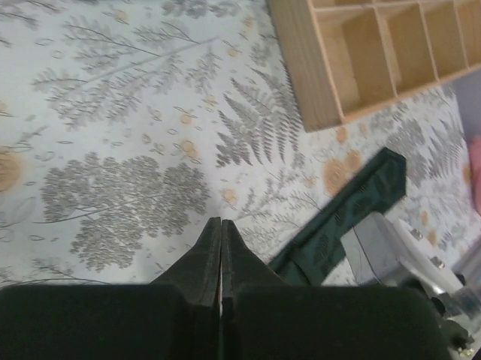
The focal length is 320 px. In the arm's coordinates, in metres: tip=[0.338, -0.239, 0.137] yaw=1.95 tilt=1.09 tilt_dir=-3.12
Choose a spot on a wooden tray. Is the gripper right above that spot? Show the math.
Wooden tray: at (370, 50)
Spot straight below the gripper: (134, 221)
Gap right in the picture: about 0.264 m
Gap up in the picture: about 0.203 m
Picture right, in the arm's axes = (cos(yaw), sin(yaw)) = (cos(1.95), sin(1.95)) = (-0.370, 0.929)
Picture up, in the arm's axes = (-sin(yaw), cos(yaw)) = (-0.929, -0.370)
Move = gap right * picture right + gap up * picture up = 0.264 * (-0.370, 0.929) + 0.203 * (-0.929, -0.370) = (-0.286, 0.170) m
Target = tip + move = (0.338, -0.239) + (-0.286, 0.170) = (0.052, -0.069) m
Distance to move = sqrt((-0.286)^2 + 0.170^2) = 0.333 m
Lined up (within 0.02 m)? 0.333 >= 0.02, so no
